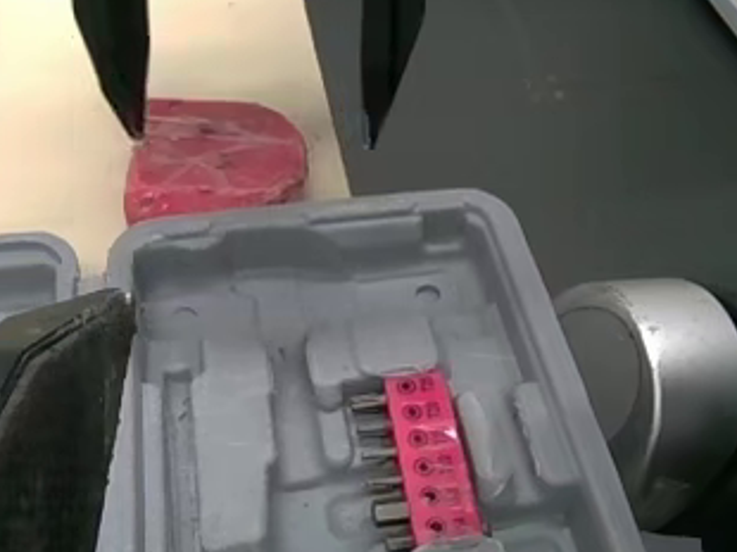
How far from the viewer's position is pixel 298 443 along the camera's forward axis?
24.0cm

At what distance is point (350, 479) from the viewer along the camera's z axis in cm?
23.6

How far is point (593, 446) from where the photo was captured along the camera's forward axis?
0.234 metres

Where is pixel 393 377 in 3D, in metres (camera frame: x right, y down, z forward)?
(0.007, 0.026, 0.246)

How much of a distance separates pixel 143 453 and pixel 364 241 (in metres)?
0.091

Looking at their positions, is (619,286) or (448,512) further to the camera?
(619,286)

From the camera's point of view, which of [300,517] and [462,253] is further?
[462,253]

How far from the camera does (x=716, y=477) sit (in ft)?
1.069

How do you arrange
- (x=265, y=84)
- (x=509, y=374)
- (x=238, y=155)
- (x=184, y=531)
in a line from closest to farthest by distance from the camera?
(x=184, y=531) < (x=509, y=374) < (x=238, y=155) < (x=265, y=84)

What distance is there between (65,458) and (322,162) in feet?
0.808

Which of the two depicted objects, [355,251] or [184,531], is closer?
[184,531]

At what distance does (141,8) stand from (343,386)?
0.120 meters

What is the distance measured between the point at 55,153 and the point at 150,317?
0.095 meters

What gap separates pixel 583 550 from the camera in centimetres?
22.5

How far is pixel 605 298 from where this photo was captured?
347 mm

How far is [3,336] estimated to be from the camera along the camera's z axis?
0.082 metres

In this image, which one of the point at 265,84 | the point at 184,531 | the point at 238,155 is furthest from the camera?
the point at 265,84

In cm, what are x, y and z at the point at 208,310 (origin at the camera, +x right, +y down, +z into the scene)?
(-4.5, 1.0, 26.7)

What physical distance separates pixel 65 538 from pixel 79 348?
17 mm

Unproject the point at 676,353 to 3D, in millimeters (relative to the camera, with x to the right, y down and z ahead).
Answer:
(106, 27, 323)

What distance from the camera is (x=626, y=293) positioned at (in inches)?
13.64

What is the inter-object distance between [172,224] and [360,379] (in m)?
0.074

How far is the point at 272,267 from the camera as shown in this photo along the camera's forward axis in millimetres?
279
